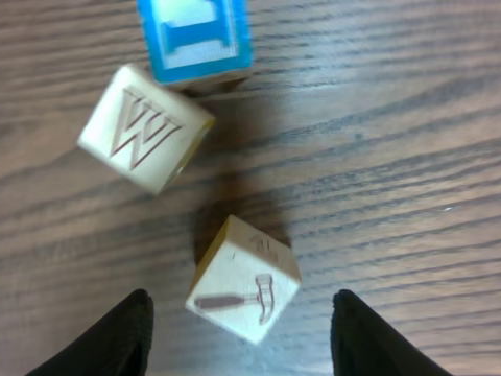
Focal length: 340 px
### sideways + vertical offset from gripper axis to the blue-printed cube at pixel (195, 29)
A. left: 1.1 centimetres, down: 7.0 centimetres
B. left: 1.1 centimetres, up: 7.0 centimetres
B. left: 1.1 centimetres, up: 7.0 centimetres

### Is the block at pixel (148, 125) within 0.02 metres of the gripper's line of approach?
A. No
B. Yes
A. No

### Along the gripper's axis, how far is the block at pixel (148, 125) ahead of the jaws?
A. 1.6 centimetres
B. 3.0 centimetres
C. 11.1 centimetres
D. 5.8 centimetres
B. 3.0 centimetres

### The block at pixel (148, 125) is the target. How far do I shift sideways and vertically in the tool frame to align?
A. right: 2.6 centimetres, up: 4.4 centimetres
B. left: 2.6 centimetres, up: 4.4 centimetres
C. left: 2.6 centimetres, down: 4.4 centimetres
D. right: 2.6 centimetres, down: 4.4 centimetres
B. left: 2.6 centimetres, up: 4.4 centimetres

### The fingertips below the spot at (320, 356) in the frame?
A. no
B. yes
A. no

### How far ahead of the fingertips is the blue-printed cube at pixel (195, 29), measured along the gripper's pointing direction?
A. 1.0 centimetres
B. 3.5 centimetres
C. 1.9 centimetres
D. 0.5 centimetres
B. 3.5 centimetres

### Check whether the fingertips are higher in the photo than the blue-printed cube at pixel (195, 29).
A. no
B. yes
A. no

